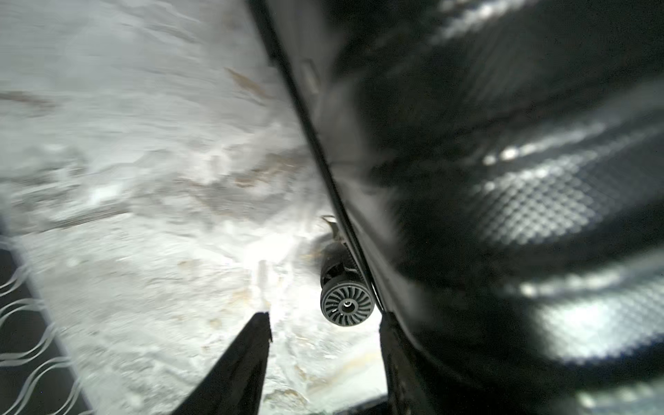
Where along the depth axis is the spot at (154, 90), counting from the camera?
(a) 75.3 centimeters (b) 23.0 centimeters (c) 41.6 centimeters
Answer:
(b)
From this vantage point, how far off is the spot at (74, 375)?
(a) 18.2 centimeters (b) 27.4 centimeters
Answer:
(b)
Is it more than 10 centimeters from the camera to the spot at (269, 88)?
(a) No (b) Yes
Answer:
(b)
Which is nearer in depth, the spot at (339, 299) or the spot at (119, 292)?
(a) the spot at (339, 299) (b) the spot at (119, 292)
Answer:
(a)
How far does the spot at (245, 185) lie from the point of view of this shot?
(a) 24.5 centimeters (b) 14.4 centimeters
Answer:
(a)
